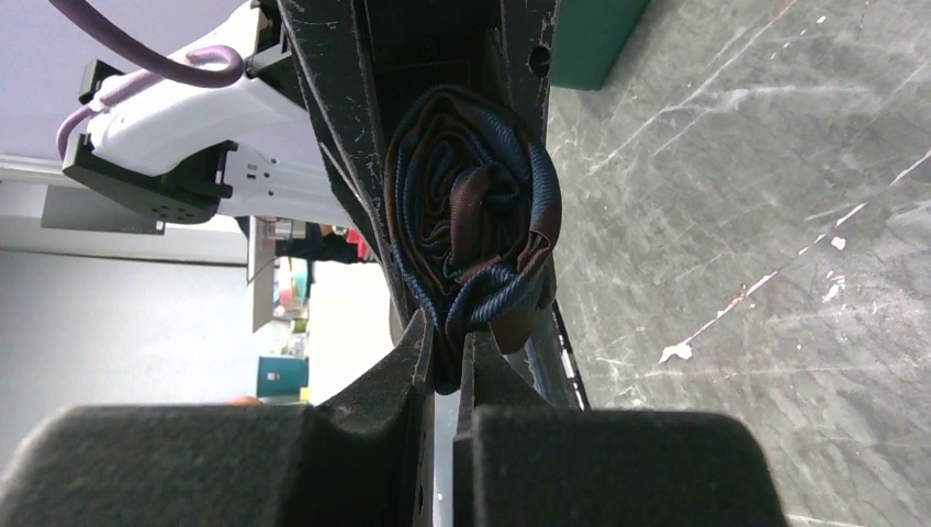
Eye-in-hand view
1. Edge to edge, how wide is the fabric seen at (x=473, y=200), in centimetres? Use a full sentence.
To grasp the fabric seen at (x=473, y=200), the gripper must open about 5.2 cm.
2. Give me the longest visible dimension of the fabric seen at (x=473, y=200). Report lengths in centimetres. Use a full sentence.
Measured end to end, the fabric seen at (x=473, y=200) is approximately 8.2 cm.
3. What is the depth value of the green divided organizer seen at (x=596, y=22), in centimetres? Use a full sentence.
The green divided organizer seen at (x=596, y=22) lies at roughly 40.8 cm from the camera.
